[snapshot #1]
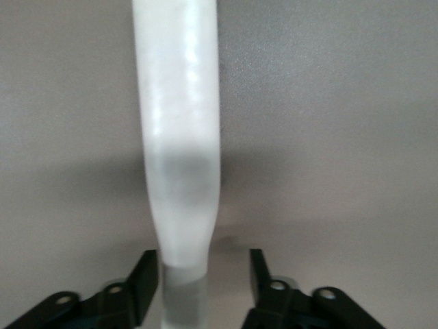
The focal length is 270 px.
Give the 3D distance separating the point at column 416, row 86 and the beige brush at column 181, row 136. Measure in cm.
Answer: 14.7
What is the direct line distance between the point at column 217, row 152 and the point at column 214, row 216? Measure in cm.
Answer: 3.8
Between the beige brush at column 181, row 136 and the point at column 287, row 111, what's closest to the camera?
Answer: beige brush at column 181, row 136
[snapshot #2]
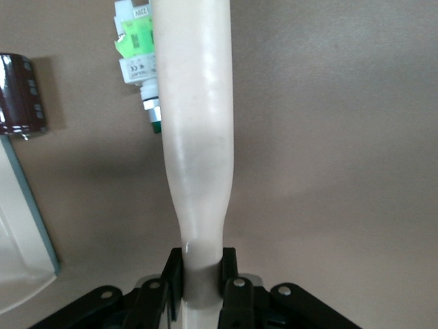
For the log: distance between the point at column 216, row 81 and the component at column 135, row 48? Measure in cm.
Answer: 6.0
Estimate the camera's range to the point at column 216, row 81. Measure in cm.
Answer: 12.4
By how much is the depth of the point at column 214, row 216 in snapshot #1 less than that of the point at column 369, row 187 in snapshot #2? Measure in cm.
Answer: 3.1
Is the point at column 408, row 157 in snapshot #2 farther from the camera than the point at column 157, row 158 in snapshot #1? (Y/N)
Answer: Y
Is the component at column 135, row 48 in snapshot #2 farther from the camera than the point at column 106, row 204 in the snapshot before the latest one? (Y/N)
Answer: N
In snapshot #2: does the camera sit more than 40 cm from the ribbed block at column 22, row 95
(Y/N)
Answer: N
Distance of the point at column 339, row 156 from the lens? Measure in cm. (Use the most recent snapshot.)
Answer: 18.6
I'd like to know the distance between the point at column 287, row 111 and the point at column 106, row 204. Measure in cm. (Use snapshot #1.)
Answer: 13.7
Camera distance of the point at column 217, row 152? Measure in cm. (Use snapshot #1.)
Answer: 15.6
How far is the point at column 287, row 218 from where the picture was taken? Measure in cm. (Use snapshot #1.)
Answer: 18.2
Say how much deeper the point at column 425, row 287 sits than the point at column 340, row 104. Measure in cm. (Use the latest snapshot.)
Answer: 3.1
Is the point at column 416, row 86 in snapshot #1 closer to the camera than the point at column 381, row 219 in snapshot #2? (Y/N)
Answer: Y
